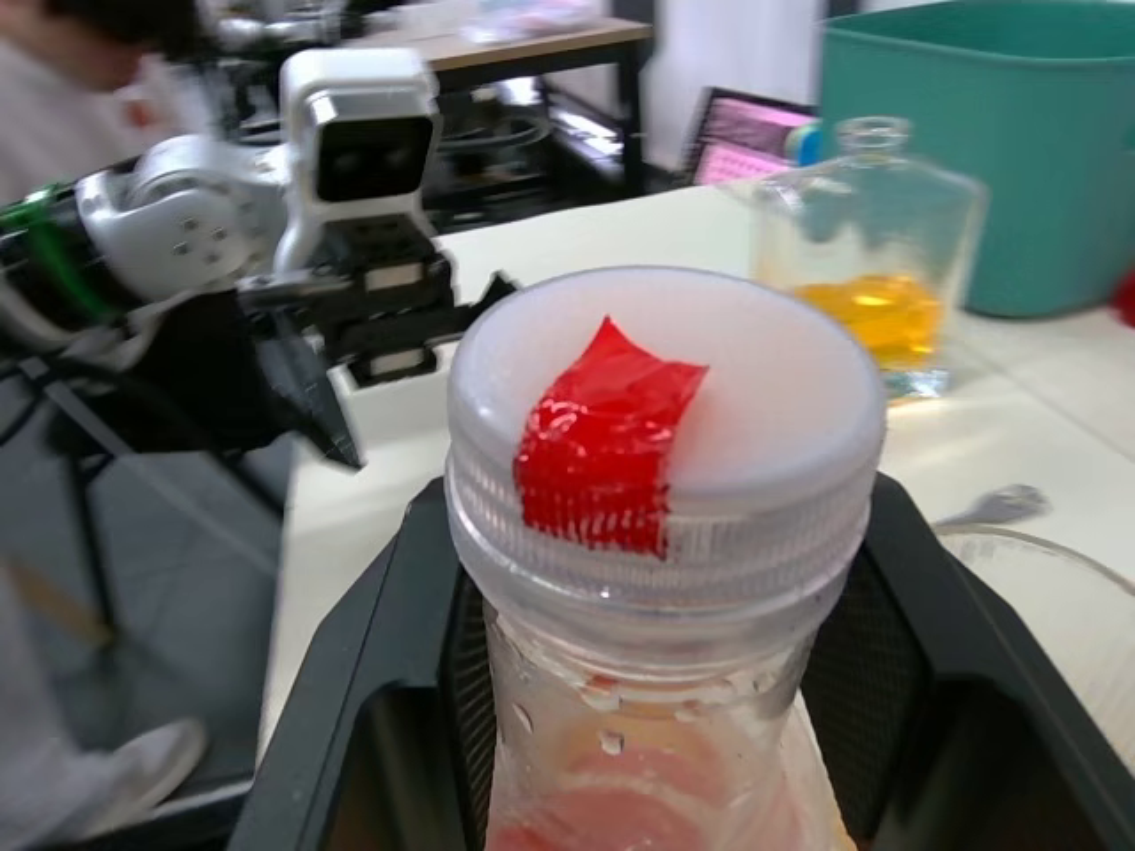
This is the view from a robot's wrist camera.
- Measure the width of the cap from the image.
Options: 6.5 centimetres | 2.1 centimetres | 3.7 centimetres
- 3.7 centimetres
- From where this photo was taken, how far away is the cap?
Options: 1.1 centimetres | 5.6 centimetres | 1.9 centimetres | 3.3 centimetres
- 5.6 centimetres
